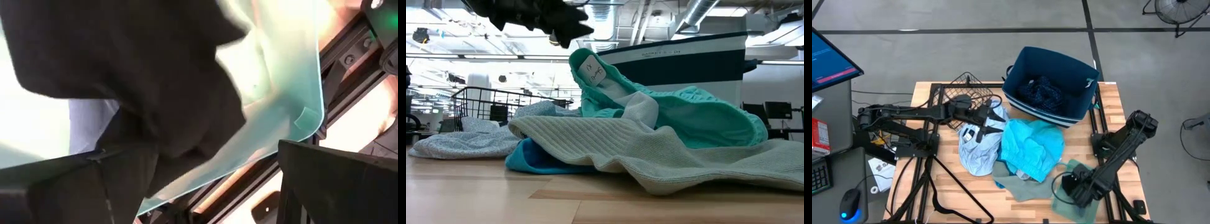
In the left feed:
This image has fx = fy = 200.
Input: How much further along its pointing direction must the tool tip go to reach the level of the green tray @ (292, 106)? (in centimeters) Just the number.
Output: 8.1
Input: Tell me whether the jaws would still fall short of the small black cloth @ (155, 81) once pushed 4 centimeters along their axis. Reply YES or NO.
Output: NO.
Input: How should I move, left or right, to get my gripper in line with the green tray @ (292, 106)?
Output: right
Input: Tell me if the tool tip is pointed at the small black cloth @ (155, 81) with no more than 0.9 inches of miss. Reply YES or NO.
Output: NO.
